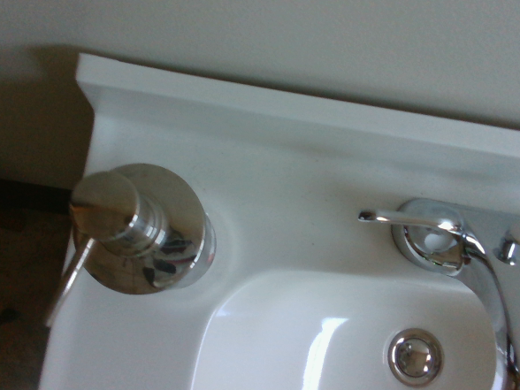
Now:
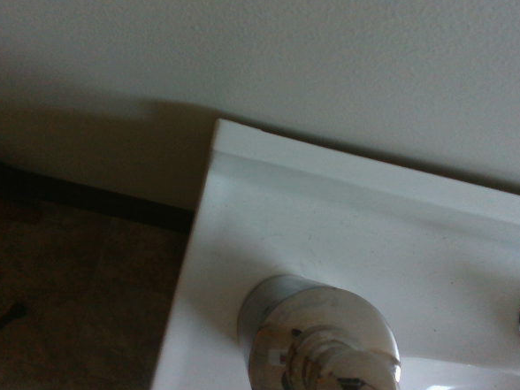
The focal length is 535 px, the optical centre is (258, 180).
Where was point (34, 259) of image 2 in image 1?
[20, 265]
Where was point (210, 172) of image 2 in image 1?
[97, 115]
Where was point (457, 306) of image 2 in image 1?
[332, 220]
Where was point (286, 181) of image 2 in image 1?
[161, 115]
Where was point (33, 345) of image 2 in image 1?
[24, 348]
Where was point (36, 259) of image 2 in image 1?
[23, 265]
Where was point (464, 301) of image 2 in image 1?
[338, 215]
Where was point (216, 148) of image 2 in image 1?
[79, 79]
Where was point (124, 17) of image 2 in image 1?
out of view
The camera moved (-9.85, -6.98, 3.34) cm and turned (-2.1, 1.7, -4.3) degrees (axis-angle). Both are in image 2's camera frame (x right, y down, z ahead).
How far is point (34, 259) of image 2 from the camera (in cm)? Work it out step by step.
Match in image 1: (20, 265)
Lens distortion: small
With the camera's turn undone = (20, 265) rotated by (2.1, -1.7, 4.3) degrees = (-3, 227)
Disparity in x = -3 - 34 = -37 px
Pixels from centre = -3 - 258 = -261 px
Depth = (focal length * move right - pixels from centre * move ahead) / disparity = (535 * (-9.85) - (-261) * 3.34) / (-37) = (-5269.75 - (-871.74)) / (-37) = -4398.01 / (-37) = 118.9 cm
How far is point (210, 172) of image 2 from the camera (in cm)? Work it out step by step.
Match in image 1: (97, 115)
Lens distortion: small
With the camera's turn undone = (97, 115) rotated by (2.1, -1.7, 4.3) degrees = (85, 82)
Disparity in x = 85 - 210 = -125 px
Pixels from centre = 85 - 258 = -173 px
Depth = (focal length * move right - pixels from centre * move ahead) / disparity = (535 * (-9.85) - (-173) * 3.34) / (-125) = (-5269.75 - (-577.82)) / (-125) = -4691.93 / (-125) = 37.5 cm
